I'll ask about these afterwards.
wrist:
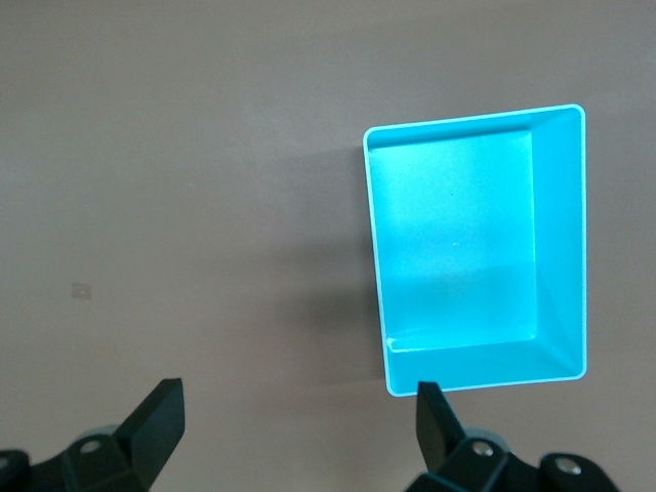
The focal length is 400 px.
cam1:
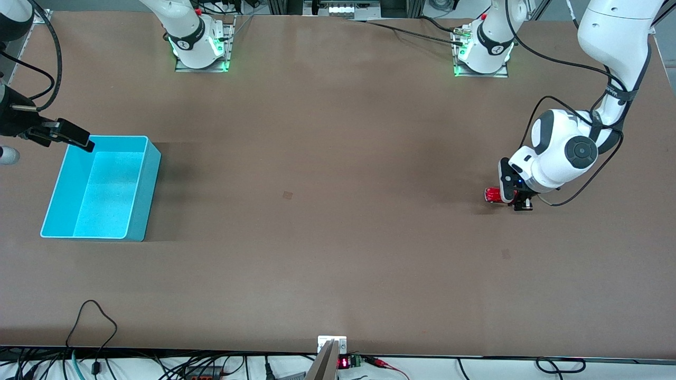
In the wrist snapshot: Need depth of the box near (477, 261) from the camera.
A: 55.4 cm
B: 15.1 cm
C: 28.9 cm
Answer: A: 55.4 cm
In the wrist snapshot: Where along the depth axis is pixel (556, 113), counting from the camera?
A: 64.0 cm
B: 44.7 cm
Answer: B: 44.7 cm
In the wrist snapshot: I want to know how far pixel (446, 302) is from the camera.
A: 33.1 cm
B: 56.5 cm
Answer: B: 56.5 cm
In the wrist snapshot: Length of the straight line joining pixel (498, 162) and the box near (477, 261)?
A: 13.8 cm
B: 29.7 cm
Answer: A: 13.8 cm
